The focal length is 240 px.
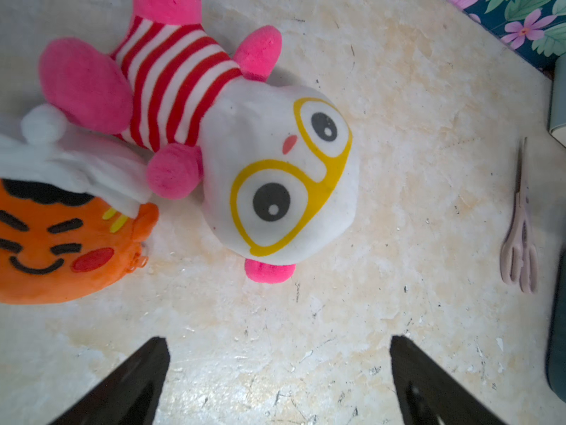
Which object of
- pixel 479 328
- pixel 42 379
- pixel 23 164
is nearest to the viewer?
pixel 23 164

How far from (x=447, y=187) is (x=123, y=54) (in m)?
0.34

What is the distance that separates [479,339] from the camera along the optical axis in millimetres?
295

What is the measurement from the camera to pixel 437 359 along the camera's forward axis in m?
0.27

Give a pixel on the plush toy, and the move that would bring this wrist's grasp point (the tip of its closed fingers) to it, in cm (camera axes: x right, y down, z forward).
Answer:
(278, 176), offset (-0.3, -7.0, 3.9)

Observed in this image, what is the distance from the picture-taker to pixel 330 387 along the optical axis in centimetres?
22.2

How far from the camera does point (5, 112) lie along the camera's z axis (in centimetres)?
15.7

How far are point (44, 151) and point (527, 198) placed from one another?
512mm

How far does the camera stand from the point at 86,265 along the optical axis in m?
0.13

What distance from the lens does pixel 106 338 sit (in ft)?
0.55

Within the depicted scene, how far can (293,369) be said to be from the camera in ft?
0.69

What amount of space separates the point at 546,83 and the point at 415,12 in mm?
289

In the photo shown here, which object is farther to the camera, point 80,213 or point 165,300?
point 165,300

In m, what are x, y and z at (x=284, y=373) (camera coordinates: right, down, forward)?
(0.001, 0.133, 0.208)

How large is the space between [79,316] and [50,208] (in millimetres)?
88

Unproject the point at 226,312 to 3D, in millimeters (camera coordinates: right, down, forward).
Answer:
(-47, 77, 196)

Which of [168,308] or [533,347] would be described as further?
[533,347]

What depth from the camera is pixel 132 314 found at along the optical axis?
0.17 meters
